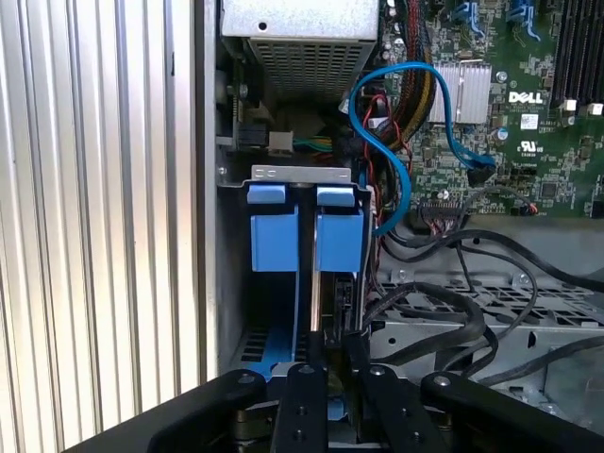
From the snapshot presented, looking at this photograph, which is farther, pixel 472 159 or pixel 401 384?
pixel 472 159

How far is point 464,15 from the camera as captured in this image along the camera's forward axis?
0.274 metres

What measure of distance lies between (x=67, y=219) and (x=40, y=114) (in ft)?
0.292

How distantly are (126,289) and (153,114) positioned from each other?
154 millimetres

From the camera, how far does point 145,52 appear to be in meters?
0.302

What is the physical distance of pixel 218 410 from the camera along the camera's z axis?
0.090m

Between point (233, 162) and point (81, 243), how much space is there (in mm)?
222

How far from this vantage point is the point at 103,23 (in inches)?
11.72

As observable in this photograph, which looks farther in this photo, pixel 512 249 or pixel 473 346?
pixel 512 249

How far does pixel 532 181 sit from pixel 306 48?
238 millimetres

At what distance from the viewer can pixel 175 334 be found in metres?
0.340

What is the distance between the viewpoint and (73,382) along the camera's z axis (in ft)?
1.124

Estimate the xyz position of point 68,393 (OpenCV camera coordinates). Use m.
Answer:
(-0.217, 0.150, 0.344)

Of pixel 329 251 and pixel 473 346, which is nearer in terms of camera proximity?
pixel 329 251

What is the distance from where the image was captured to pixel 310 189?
0.175m

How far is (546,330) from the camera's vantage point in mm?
235

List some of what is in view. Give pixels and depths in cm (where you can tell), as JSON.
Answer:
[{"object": "blue cable", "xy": [405, 179]}, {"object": "disk", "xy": [274, 236], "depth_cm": 17.1}]

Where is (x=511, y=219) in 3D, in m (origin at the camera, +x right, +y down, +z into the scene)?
(0.179, -0.010, 0.316)
